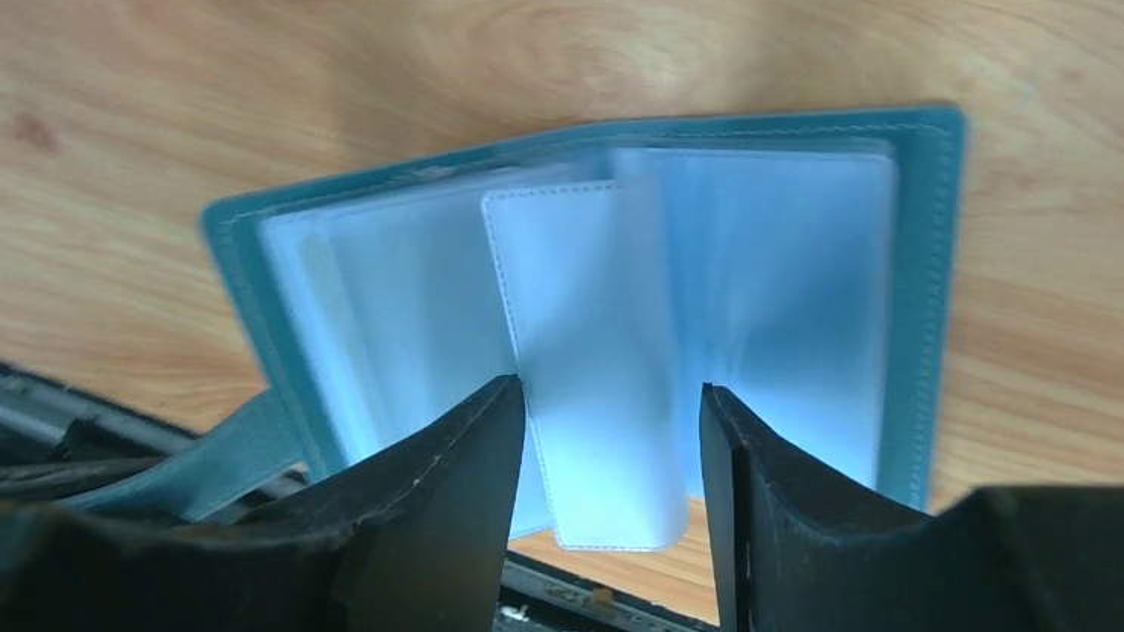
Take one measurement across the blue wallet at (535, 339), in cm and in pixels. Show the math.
True size ~ 14.6 cm
Endpoints: (258, 352), (944, 320)
Size in pixels = sqrt((944 - 258)**2 + (352 - 320)**2) = 687 px
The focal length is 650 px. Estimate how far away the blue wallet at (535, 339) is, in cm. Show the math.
Distance from the camera = focal length * true size / size in pixels = 650 * 14.6 / 687 = 13.8 cm
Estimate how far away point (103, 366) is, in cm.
26.2
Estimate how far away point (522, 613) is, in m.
0.249
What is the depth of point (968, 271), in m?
0.136
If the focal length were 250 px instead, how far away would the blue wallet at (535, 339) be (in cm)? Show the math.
Distance from the camera = focal length * true size / size in pixels = 250 * 14.6 / 687 = 5.3 cm
